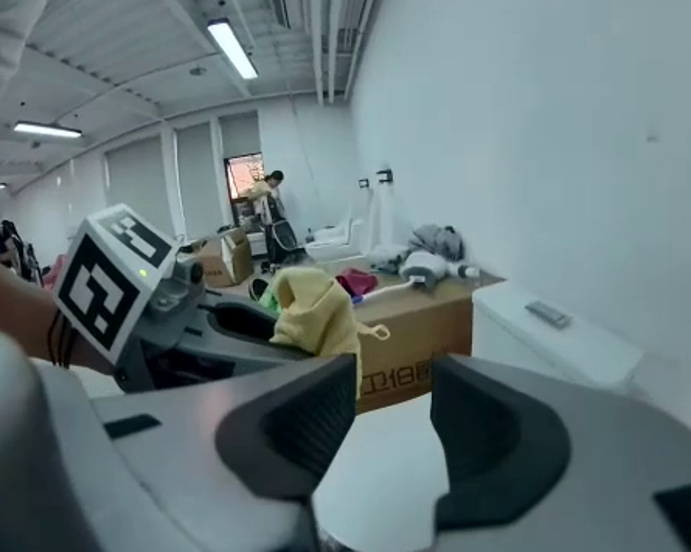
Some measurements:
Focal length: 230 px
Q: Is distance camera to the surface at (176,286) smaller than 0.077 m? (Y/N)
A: N
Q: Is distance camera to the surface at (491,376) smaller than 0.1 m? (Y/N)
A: Y
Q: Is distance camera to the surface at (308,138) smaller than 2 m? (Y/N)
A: N
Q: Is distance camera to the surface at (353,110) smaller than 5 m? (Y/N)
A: Y
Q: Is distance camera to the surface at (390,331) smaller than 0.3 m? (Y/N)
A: N
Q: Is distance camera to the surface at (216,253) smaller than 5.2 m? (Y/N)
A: Y
